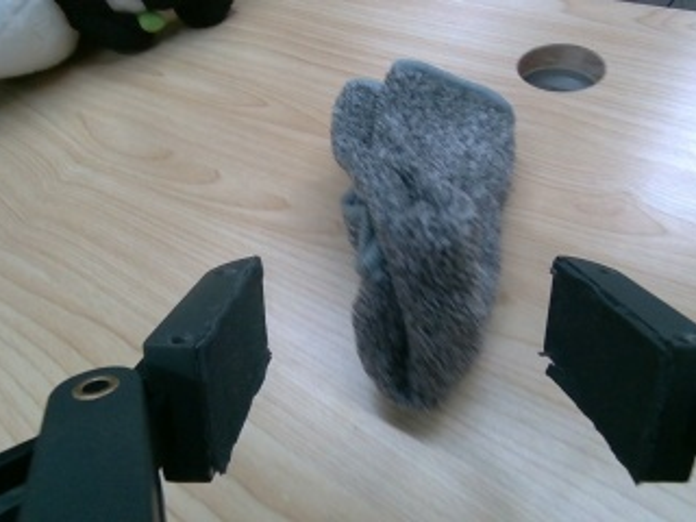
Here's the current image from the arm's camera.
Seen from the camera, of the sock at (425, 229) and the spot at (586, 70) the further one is the spot at (586, 70).
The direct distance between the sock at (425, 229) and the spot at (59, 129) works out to 11.5 inches.
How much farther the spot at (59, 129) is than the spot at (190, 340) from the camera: 9.9 inches.
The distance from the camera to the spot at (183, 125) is 11.9 inches.
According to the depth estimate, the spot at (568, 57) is 11.1 inches from the camera.
